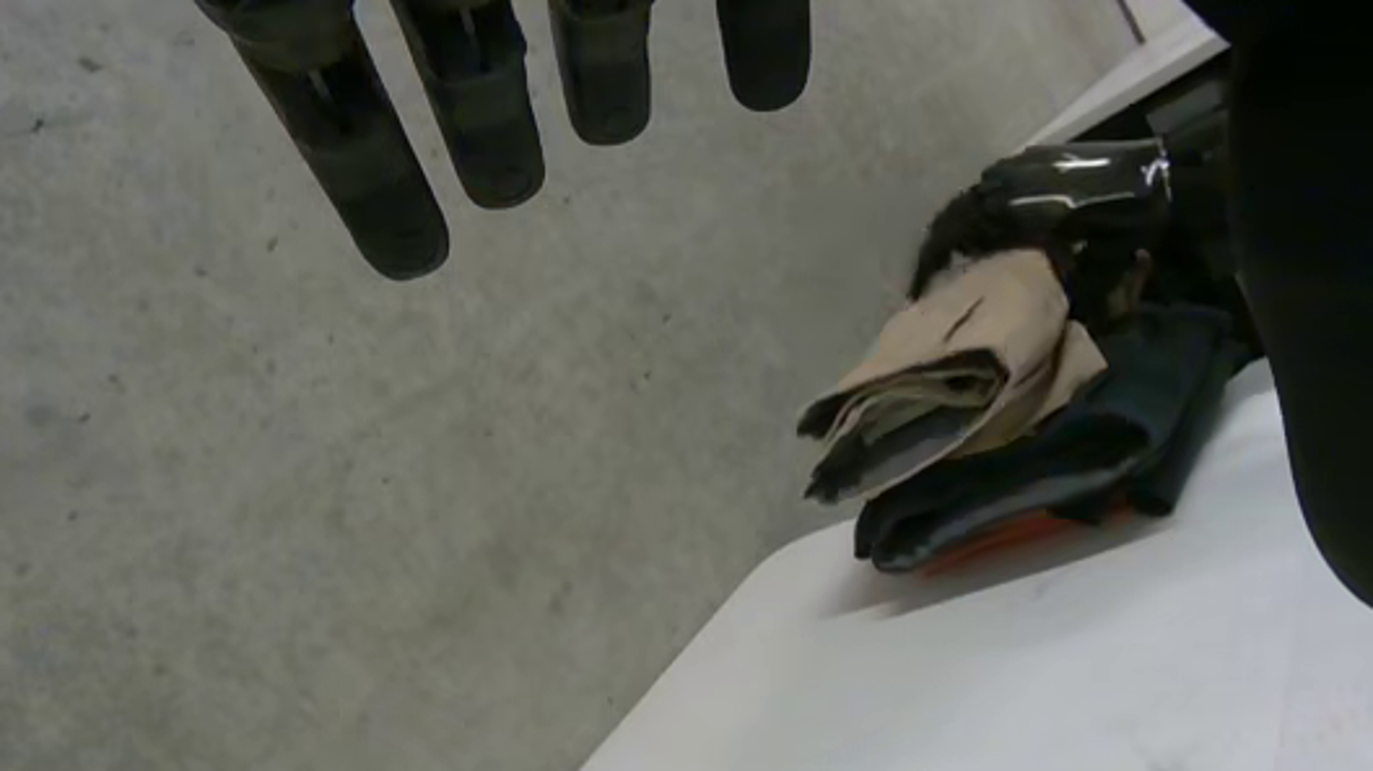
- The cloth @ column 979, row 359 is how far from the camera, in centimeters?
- Roughly 56.9 centimeters.
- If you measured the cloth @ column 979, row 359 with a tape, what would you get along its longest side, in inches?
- Best guess, 6.8 inches.
